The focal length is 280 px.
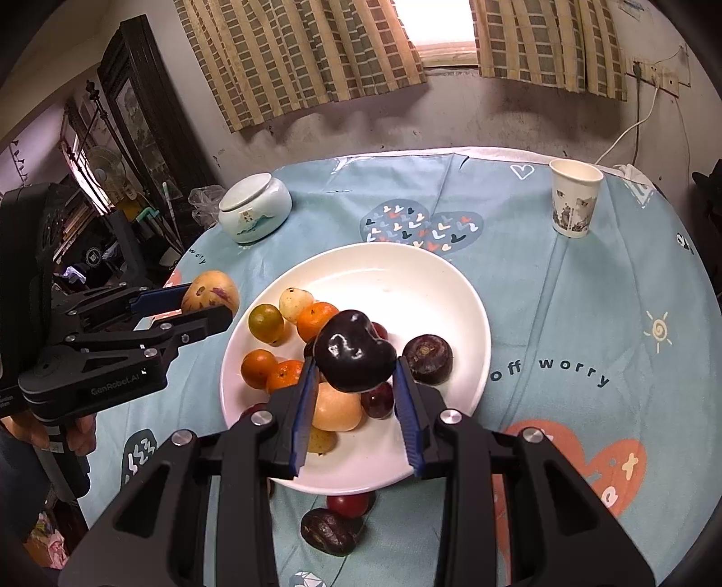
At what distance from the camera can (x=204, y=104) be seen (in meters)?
1.01

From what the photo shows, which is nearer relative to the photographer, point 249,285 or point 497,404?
point 497,404

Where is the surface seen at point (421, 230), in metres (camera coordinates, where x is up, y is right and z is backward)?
(0.084, 0.082, -0.345)

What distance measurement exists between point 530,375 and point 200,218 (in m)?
1.36

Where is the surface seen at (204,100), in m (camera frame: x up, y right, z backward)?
(0.989, -0.780, -0.990)

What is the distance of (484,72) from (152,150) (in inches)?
64.55

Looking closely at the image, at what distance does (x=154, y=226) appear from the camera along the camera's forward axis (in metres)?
2.25

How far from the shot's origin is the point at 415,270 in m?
0.28

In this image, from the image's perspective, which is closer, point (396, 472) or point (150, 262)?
point (396, 472)

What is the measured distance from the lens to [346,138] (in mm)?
985

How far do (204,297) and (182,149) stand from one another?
4.975ft

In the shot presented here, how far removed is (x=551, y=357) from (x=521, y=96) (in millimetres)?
859

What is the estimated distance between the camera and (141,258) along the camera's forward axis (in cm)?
156.8

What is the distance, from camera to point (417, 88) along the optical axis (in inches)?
28.48

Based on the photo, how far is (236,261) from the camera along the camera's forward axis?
43.2 centimetres

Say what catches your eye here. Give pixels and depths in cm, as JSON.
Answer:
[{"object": "red fruit", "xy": [350, 505], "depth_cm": 15.3}, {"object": "dark brown mangosteen", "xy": [428, 359], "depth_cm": 20.2}, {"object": "wrinkled dark fruit", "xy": [330, 531], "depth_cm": 13.4}, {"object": "glossy dark purple fruit", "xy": [353, 357], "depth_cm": 10.9}, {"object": "pale yellow fruit", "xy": [294, 304], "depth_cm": 27.6}, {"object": "peach-coloured fruit", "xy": [336, 407], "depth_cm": 18.6}]

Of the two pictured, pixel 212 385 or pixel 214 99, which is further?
pixel 214 99

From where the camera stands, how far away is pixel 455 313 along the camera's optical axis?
23.2 cm
